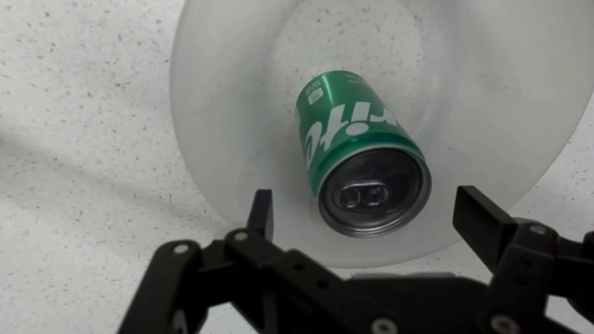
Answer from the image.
**Question:** Which is further into the scene, the surface at [129, 254] or the surface at [349, 67]? Tell me briefly.
**Answer:** That would be the surface at [129, 254].

**Question:** Where along the depth axis is the surface at [509, 271], counting from the camera in inches? Tell me briefly.
**Answer:** It's about 3.6 inches away.

**Question:** Can you tell how far the surface at [61, 148] is from the camera in inches? Tell me briefly.
**Answer:** Roughly 9.5 inches.

